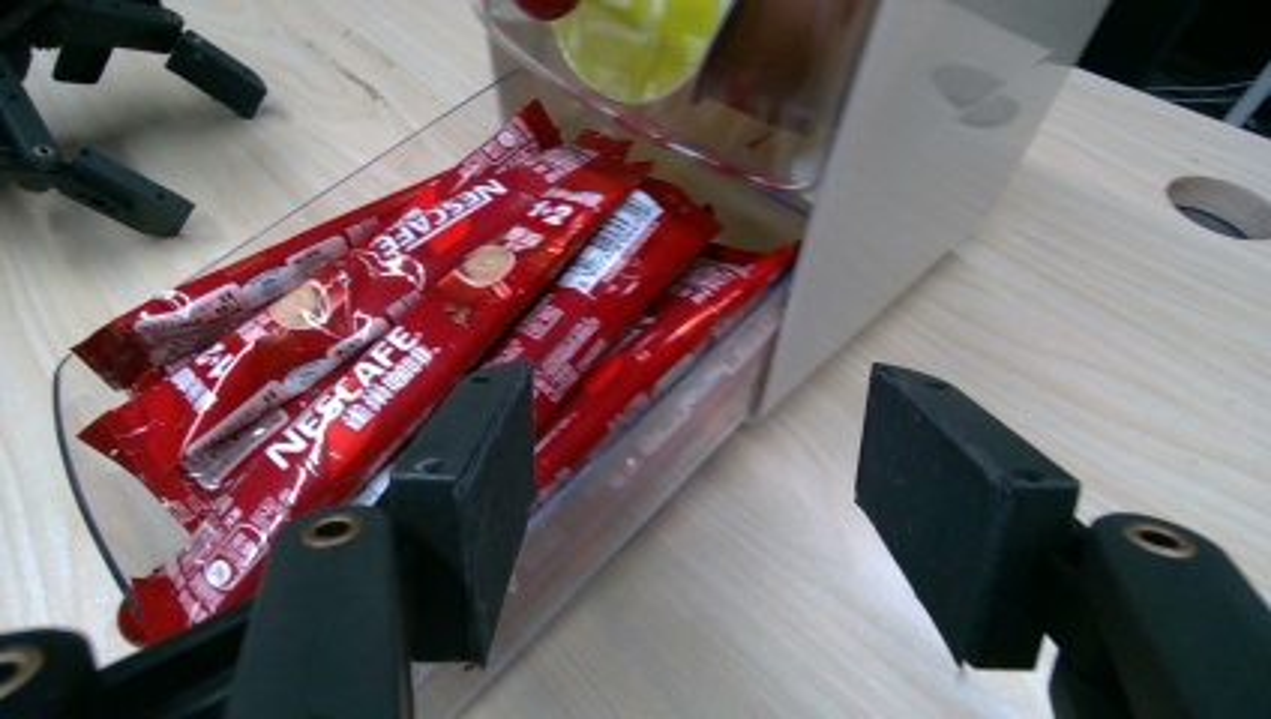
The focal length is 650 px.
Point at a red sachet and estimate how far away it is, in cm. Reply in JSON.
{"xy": [660, 229], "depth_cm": 17.0}
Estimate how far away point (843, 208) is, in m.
0.150
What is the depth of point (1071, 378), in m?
0.243
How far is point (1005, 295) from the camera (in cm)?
27.0
